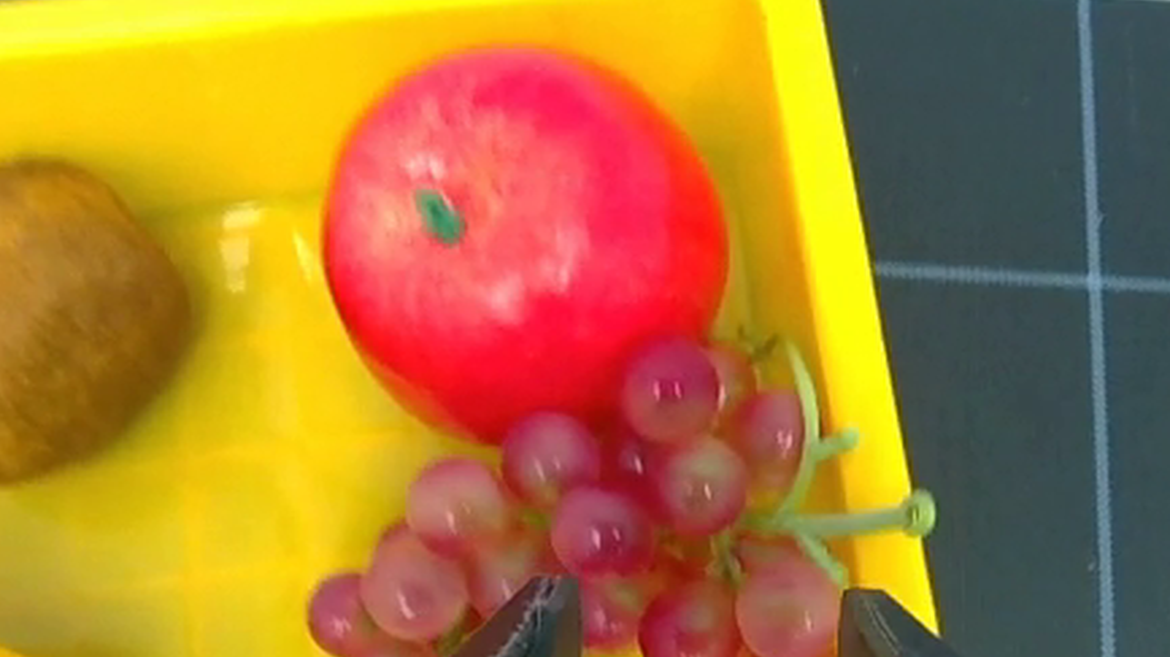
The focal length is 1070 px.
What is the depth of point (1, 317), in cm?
20.2
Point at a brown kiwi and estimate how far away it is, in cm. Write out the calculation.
Pixel: (14, 320)
Endpoints: (31, 160), (31, 479)
Apparent size = 479 − 160 = 319 px
Actual size ≈ 6.5 cm
Depth = focal length × actual size ÷ apparent size = 1070 × 6.5 ÷ 319 = 21.8 cm
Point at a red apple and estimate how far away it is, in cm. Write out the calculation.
Pixel: (522, 239)
Endpoints: (353, 334), (674, 128)
Apparent size = √((674 − 353)² + (334 − 128)²) = 381 px
Actual size ≈ 7.0 cm
Depth = focal length × actual size ÷ apparent size = 1070 × 7.0 ÷ 381 = 19.7 cm
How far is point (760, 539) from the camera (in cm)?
18.9
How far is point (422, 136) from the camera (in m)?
0.184
